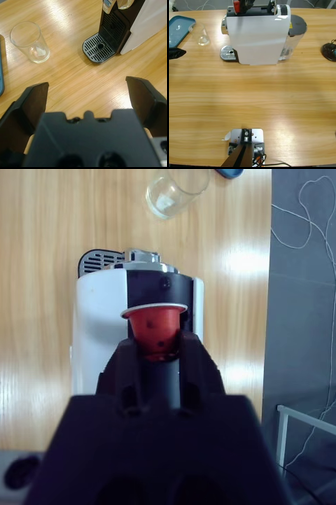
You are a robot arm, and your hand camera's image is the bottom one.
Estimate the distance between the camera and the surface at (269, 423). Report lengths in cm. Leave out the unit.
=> 170.5
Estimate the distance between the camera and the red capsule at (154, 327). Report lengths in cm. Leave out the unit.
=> 11.1
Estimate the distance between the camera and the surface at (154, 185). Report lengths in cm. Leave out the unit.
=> 35.0
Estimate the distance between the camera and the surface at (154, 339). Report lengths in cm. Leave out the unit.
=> 11.1
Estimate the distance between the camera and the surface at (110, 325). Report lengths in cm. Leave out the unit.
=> 13.6
